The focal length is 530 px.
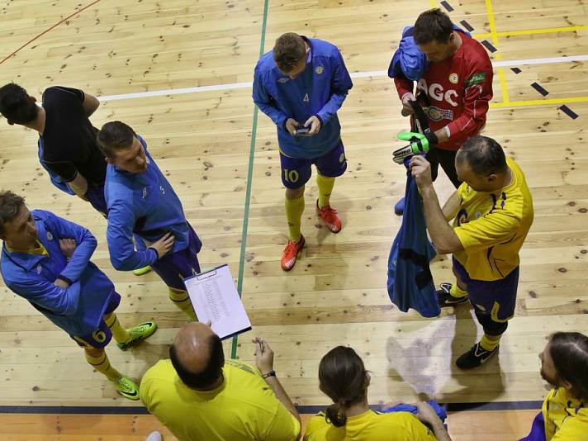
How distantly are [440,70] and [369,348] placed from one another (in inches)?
76.6

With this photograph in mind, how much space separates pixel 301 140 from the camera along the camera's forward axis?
3.57 m

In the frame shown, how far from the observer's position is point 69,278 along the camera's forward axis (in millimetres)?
3004

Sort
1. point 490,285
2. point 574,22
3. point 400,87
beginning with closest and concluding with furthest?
point 490,285
point 400,87
point 574,22

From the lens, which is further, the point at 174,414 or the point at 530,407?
the point at 530,407

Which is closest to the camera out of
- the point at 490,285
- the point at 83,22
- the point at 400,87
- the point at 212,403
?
the point at 212,403

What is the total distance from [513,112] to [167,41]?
383 cm

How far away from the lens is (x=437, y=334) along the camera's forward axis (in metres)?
3.80

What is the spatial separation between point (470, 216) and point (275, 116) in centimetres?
140

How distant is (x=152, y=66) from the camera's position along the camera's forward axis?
5.89 meters

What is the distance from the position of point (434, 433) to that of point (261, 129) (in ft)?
11.4

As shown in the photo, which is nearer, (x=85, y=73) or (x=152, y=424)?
(x=152, y=424)

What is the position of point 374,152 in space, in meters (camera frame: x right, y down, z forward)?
(0.74, -0.62, 4.84)

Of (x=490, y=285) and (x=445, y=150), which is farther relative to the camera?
(x=445, y=150)

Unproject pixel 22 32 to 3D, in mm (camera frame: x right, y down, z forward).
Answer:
(-3383, -2342, 6524)

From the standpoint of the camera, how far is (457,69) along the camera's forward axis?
10.5 feet

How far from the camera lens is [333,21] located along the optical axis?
5880 millimetres

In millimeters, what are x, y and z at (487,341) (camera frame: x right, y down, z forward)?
(1248, 780, 3426)

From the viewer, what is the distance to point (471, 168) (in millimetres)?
2542

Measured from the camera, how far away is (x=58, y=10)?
22.0 ft

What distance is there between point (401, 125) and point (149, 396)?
3.54 m

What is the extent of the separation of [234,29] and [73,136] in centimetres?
318

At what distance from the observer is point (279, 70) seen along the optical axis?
3.18 metres
